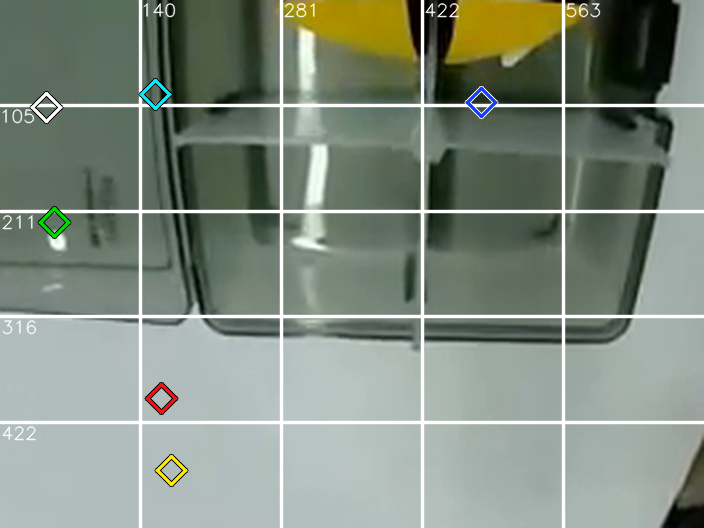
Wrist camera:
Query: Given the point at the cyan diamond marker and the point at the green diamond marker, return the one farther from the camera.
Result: point at the green diamond marker
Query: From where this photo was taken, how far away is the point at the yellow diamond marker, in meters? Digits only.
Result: 0.245
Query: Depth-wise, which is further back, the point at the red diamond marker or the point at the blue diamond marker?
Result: point at the red diamond marker
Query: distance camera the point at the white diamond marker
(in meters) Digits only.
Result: 0.145
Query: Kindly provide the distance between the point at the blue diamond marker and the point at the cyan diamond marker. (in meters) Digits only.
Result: 0.091
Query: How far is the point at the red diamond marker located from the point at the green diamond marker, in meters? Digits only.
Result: 0.095
